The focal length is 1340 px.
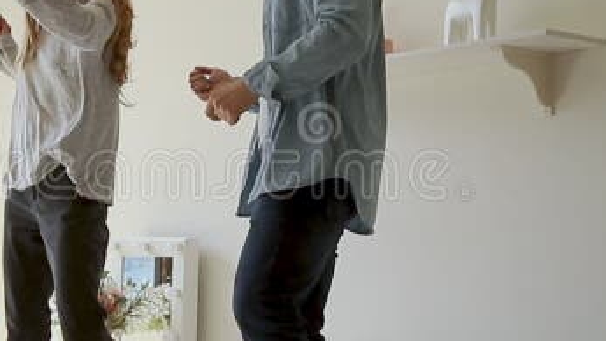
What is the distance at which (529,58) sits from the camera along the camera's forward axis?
10.2 ft

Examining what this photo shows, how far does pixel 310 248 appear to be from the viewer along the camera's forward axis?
7.38 feet

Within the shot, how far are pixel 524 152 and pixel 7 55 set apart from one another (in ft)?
4.19

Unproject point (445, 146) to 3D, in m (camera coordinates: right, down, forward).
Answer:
(0.36, -0.06, 3.43)

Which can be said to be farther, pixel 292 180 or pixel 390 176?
pixel 390 176

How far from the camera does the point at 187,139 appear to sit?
4.15 meters

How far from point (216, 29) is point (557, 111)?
49.7 inches

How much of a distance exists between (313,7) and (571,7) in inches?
41.6

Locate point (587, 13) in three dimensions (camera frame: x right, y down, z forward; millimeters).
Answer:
(651, -361, 3120)

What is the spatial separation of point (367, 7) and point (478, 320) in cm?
126

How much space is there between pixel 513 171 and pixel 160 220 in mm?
1352

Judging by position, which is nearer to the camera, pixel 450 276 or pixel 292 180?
pixel 292 180

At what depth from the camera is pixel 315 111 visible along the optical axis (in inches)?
89.7

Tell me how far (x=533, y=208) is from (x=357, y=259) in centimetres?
59

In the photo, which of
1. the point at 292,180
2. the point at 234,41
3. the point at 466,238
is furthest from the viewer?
the point at 234,41

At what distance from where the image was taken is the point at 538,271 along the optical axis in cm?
318

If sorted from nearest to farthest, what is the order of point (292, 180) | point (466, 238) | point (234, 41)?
point (292, 180), point (466, 238), point (234, 41)

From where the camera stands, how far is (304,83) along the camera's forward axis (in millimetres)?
2205

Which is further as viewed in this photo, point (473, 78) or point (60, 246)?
point (473, 78)

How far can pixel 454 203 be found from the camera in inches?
134

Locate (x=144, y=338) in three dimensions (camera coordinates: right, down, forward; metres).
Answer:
(-0.47, 0.50, 4.00)

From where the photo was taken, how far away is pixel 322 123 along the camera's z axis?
89.5 inches

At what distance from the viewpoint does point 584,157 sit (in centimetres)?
311
